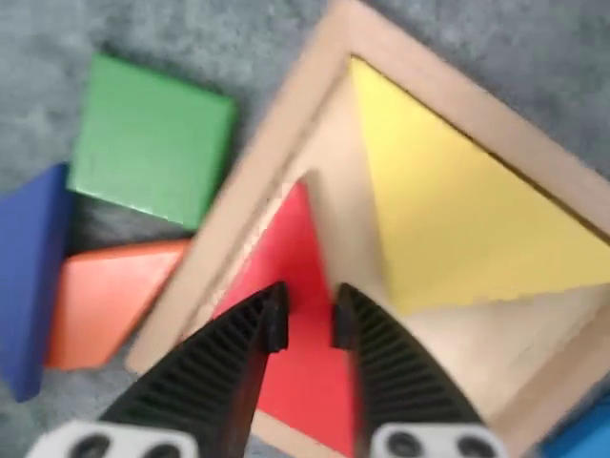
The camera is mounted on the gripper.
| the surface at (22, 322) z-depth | 11.7 cm. |
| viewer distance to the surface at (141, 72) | 10.5 cm. |
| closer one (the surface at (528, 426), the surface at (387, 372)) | The surface at (387, 372). |
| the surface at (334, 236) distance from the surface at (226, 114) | 4.6 cm. |
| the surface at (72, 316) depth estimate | 12.5 cm. |
